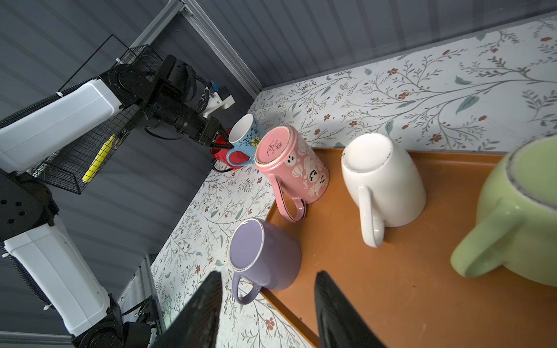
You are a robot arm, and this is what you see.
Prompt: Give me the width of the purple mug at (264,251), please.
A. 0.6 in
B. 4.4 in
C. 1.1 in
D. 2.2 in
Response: B.

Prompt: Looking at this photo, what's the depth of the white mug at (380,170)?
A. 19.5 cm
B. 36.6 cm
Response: A.

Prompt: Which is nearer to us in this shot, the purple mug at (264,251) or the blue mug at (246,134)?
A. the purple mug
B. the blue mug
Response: A.

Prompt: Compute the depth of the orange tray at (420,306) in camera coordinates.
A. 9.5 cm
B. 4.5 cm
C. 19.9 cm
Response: C.

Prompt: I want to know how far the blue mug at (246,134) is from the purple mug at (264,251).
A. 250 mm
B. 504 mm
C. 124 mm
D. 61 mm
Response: A.

